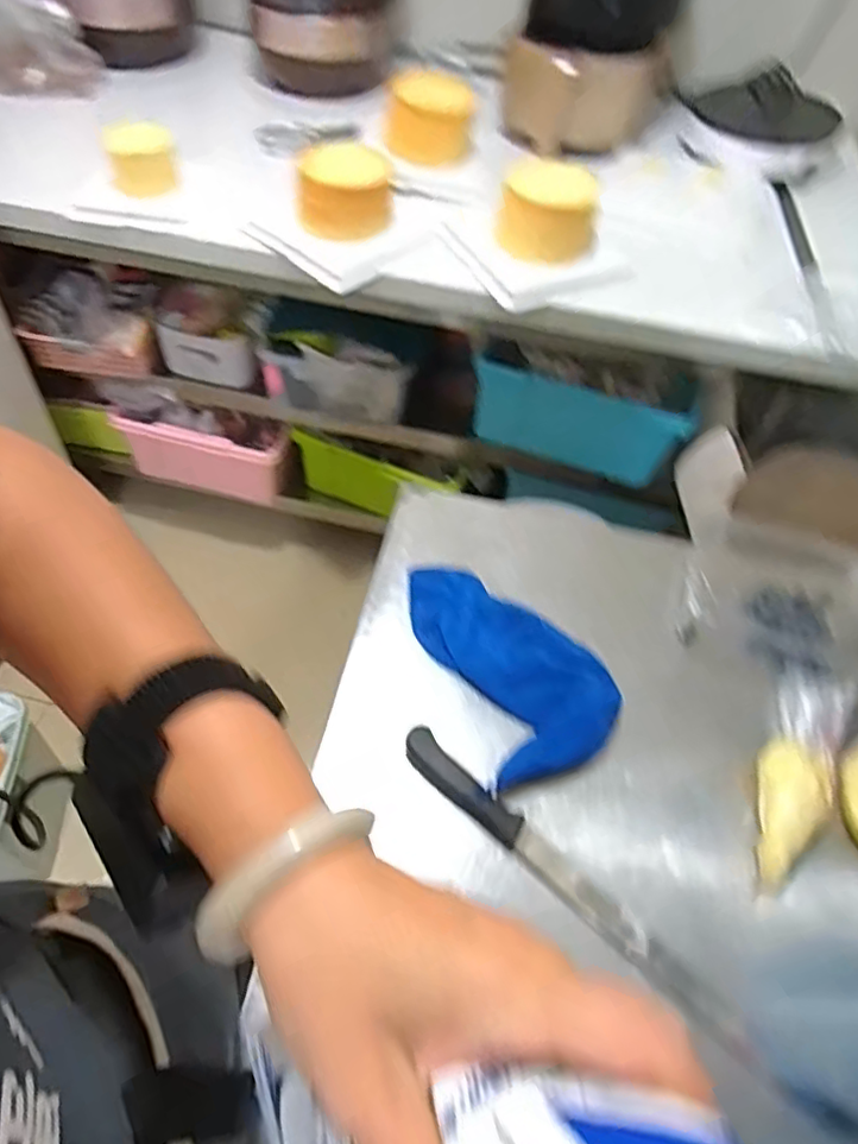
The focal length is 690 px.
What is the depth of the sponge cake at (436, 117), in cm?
114.9
